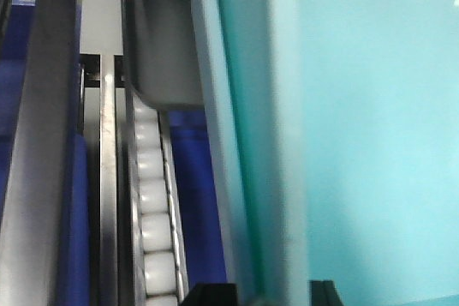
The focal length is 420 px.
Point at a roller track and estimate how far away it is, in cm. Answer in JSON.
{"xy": [153, 222], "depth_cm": 34.7}
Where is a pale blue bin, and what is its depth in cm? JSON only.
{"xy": [403, 171], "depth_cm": 20.1}
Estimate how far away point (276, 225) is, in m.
0.082
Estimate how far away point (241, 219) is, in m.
0.100
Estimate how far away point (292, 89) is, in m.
0.078
